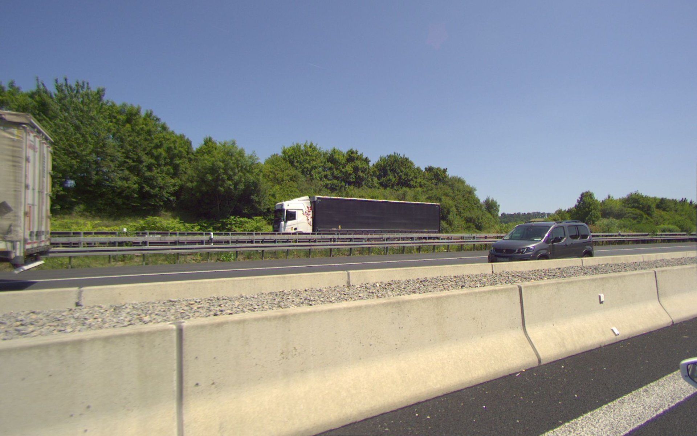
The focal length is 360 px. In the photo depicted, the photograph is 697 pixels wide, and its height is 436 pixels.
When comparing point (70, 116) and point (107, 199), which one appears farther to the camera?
point (70, 116)

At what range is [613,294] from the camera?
197 inches

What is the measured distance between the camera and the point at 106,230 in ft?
29.3

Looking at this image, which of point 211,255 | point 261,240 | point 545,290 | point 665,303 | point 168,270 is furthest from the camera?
point 261,240

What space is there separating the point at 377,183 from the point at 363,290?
52.1 m

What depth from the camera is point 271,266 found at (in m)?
13.8

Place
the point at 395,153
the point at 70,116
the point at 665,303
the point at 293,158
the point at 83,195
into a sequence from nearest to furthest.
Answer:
the point at 665,303 → the point at 83,195 → the point at 70,116 → the point at 293,158 → the point at 395,153

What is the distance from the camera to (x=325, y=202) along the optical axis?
29516 mm

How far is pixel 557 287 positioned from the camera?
4.46 meters

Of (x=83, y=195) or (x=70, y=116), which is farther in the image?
(x=70, y=116)

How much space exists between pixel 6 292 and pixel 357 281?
8.23 m

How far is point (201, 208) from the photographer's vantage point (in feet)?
124

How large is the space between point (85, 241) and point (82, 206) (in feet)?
2.64

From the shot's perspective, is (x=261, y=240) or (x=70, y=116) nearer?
(x=261, y=240)

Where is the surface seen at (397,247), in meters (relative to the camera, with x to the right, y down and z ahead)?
(3.30, 1.87, 25.41)

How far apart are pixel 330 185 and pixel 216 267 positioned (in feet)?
145

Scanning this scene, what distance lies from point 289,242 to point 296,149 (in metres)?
32.9

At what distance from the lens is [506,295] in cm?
397

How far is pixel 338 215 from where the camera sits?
30.1 m

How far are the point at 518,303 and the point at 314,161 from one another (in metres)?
47.3

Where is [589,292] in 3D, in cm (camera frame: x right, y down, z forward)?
(325, 95, 488)

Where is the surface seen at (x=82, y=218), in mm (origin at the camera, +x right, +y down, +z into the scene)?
(-6526, -55, 8672)

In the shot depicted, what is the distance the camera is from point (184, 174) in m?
37.9
